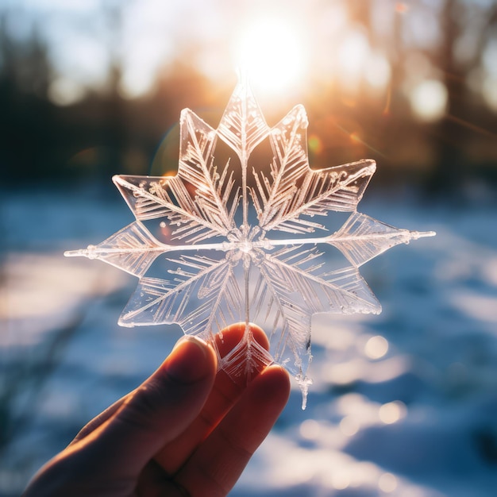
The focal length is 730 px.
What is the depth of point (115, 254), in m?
0.239
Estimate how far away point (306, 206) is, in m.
0.246
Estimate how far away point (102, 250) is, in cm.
23.6
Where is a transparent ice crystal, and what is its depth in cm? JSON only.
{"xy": [249, 239], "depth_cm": 24.3}
